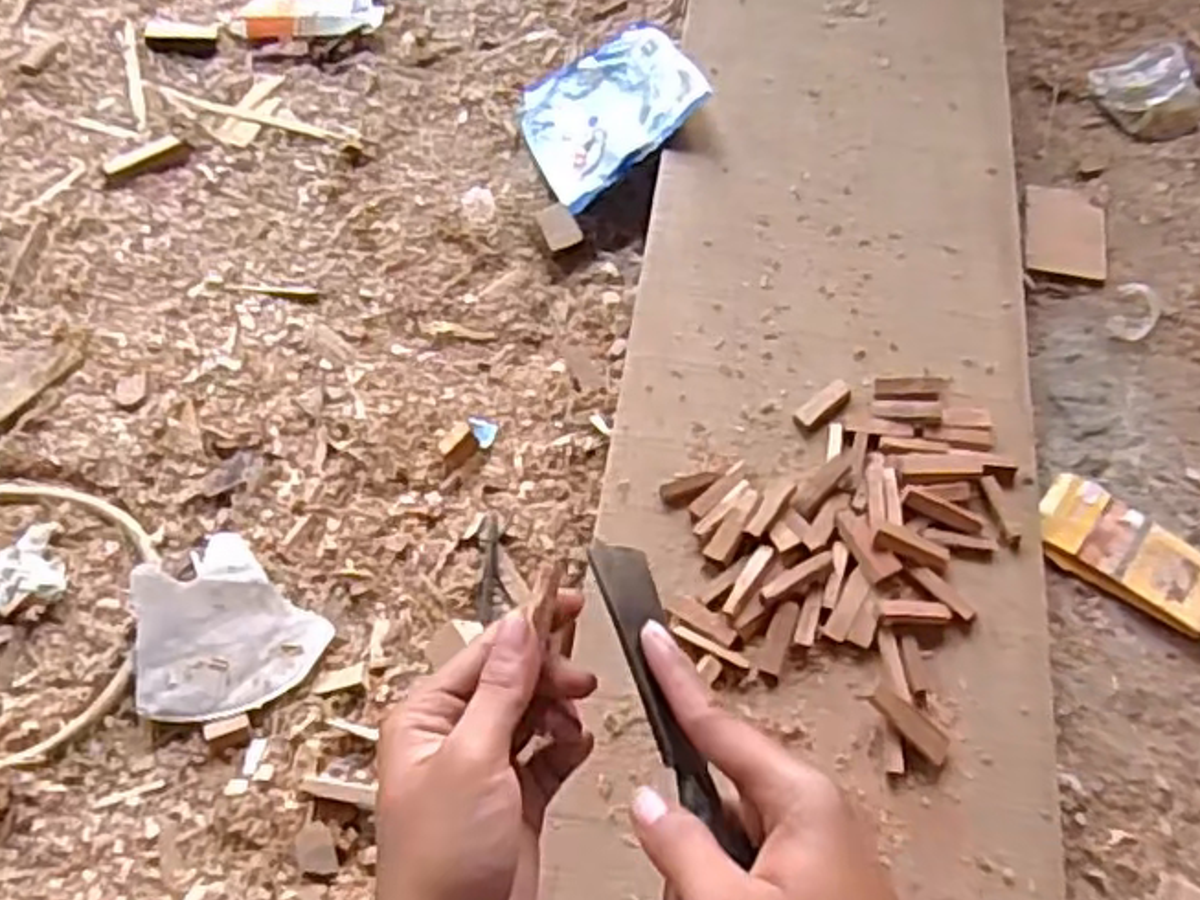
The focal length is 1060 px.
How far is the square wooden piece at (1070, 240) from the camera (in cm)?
86.4
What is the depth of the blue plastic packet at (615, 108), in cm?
93.1
